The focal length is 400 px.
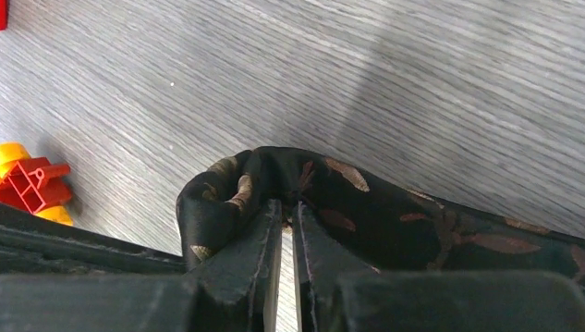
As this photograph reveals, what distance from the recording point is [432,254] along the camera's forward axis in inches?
4.66

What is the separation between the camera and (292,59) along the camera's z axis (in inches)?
5.43

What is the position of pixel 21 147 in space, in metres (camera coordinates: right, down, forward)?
(-0.166, -0.011, 0.244)

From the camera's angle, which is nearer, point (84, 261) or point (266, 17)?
point (84, 261)

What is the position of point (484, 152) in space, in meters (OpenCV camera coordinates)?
(0.055, -0.004, 0.113)

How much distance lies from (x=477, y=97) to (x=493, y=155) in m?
0.017

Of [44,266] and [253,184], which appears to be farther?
[253,184]

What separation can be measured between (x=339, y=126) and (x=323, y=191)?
0.075 feet

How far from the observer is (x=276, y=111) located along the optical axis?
0.148m

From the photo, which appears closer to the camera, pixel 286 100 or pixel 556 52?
pixel 556 52

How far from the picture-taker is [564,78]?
98 millimetres

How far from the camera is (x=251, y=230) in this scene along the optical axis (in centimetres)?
11.1

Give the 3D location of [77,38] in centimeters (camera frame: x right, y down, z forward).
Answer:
(-10.9, -6.5, 20.1)

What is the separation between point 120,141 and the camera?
207 mm

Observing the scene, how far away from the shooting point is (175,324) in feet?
0.117

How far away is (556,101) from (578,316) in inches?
3.38

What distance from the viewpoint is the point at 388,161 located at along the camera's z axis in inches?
5.14

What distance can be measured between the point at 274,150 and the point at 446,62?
6.5 cm

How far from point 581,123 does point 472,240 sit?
4.1cm

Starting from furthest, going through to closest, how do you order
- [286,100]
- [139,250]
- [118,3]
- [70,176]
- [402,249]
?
[70,176] → [118,3] → [286,100] → [402,249] → [139,250]

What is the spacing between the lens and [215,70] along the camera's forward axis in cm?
15.8

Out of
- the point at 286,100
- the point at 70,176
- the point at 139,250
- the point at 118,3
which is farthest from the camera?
the point at 70,176

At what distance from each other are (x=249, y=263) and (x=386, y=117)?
0.066m
